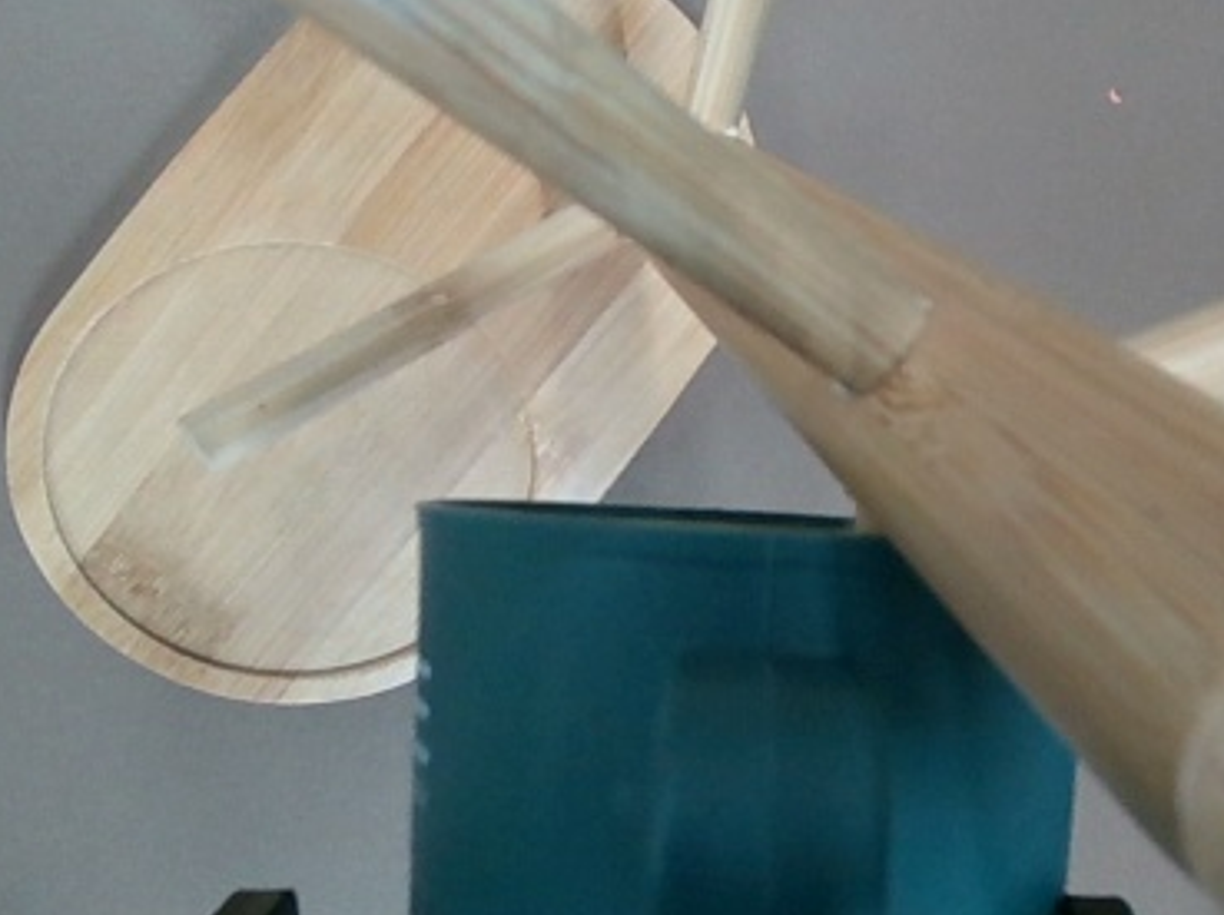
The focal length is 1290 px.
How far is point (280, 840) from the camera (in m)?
0.382
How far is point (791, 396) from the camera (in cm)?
11.4
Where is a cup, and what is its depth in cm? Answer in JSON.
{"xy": [734, 906], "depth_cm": 11.1}
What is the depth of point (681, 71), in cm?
31.8
